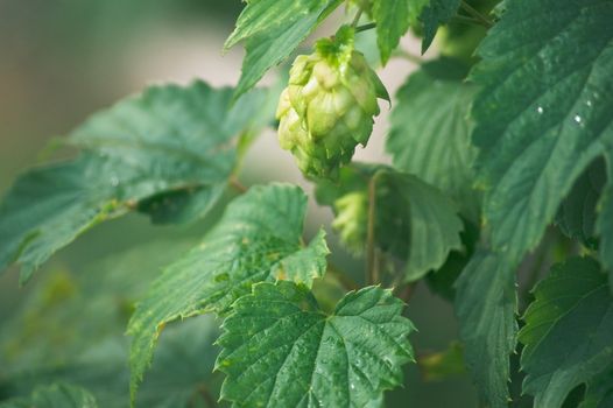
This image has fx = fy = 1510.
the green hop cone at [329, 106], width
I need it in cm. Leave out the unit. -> 2.5
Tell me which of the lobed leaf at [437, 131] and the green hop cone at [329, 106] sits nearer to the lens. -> green hop cone
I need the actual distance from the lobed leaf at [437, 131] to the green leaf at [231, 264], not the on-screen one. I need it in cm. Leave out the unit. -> 9.2
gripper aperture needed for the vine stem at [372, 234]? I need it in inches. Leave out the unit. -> 0.1
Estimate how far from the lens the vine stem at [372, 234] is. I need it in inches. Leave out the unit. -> 17.9
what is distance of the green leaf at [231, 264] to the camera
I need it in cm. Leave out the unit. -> 42.8
